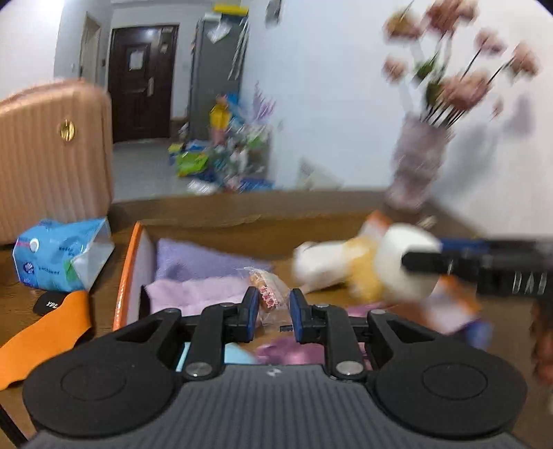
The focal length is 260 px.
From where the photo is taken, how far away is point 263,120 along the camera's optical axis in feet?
6.75

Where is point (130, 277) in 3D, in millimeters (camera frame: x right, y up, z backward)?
(-132, -42, -206)

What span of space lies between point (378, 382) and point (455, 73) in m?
0.91

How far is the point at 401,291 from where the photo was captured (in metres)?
0.20

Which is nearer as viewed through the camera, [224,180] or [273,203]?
[273,203]

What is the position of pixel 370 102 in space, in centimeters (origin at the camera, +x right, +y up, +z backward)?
(41.3, 56.1, -97.4)

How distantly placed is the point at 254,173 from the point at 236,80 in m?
1.32

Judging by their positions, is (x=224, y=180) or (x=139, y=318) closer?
(x=139, y=318)

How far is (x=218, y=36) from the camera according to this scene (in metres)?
2.17

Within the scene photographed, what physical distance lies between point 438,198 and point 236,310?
33.53 inches

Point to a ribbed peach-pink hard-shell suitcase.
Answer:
(52, 152)

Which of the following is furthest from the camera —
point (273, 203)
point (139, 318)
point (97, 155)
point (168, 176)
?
point (168, 176)

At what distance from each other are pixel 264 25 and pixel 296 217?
237.4 centimetres

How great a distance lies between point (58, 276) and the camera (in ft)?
0.74

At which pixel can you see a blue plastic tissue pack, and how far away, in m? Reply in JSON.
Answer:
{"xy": [58, 256], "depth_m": 0.227}

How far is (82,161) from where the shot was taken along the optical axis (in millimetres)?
280

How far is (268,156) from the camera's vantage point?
2034 millimetres

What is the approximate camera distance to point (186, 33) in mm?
3202

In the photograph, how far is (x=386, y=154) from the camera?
947 mm
